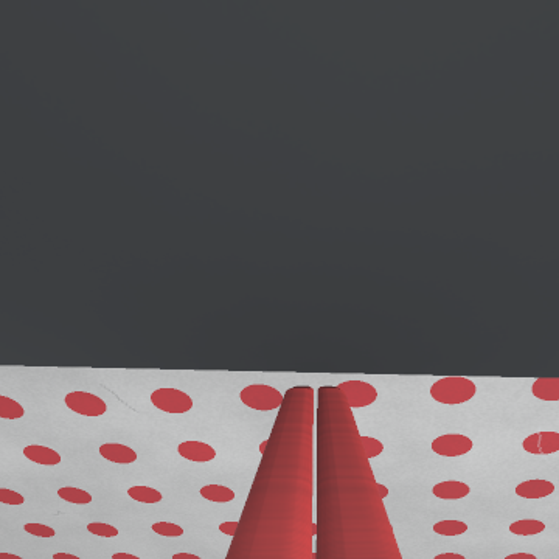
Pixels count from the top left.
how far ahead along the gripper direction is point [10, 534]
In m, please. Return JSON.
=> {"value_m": 0.008}
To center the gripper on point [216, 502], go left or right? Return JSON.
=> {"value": "left"}
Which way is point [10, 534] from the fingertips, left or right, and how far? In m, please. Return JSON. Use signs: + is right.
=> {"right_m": -0.093}
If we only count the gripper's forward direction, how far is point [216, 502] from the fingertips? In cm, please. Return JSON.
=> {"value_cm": 0.6}
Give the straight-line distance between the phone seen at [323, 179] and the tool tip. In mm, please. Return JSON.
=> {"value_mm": 50}
